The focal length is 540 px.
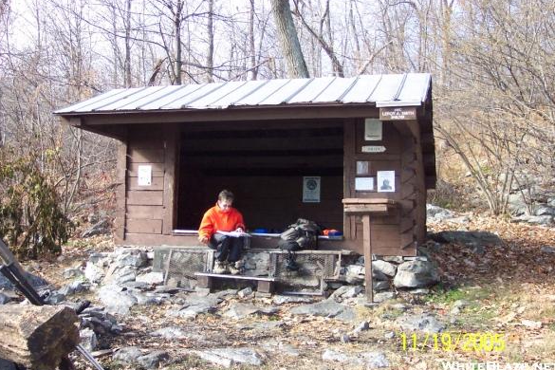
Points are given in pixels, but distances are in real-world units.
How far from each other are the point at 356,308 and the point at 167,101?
4.45m

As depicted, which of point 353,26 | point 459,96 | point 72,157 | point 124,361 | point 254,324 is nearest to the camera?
point 124,361

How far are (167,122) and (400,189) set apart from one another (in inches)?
151

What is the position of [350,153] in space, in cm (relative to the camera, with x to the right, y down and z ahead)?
(111, -48, 830)

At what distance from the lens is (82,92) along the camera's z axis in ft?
62.4

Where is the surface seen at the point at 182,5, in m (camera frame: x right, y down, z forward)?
(-3.25, -6.16, 18.68)

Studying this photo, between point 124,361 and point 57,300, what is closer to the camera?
point 124,361

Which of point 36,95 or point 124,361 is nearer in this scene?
point 124,361

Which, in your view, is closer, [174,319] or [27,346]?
[27,346]

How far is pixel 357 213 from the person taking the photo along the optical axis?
7.42 metres

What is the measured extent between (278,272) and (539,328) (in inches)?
141

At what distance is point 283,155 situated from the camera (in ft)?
40.2

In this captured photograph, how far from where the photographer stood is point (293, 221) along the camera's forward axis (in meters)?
12.8

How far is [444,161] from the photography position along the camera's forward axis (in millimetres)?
20983

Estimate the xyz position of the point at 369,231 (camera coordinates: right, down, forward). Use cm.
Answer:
(125, 63, 742)

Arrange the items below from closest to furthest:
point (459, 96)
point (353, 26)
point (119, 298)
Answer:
1. point (119, 298)
2. point (459, 96)
3. point (353, 26)

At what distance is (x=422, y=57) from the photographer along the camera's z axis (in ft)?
56.0

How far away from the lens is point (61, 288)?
855 centimetres

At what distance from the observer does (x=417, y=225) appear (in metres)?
8.99

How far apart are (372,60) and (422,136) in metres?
10.7

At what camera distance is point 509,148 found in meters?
16.2

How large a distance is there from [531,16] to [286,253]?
24.8 feet

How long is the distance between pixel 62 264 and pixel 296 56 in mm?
9185
